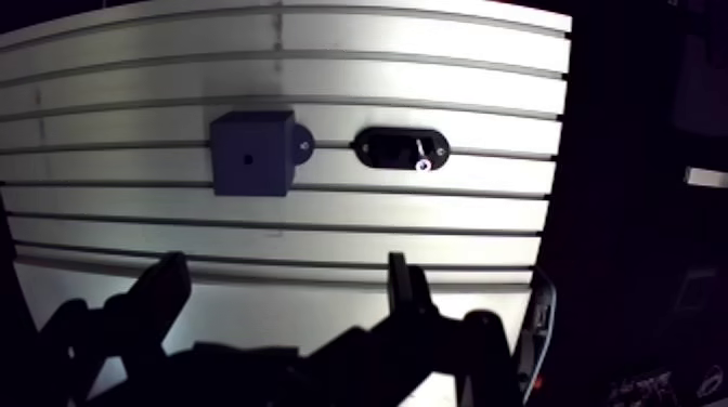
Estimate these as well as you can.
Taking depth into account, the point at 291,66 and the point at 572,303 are 173.6 centimetres apart.
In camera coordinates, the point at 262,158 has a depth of 38.9 centimetres.
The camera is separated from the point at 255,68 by 42.1 centimetres.
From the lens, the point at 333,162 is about 46.3 centimetres away.
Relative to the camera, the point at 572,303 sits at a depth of 168.9 centimetres.
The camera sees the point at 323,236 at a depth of 49.7 centimetres.
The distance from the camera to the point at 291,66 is 42.1 centimetres.
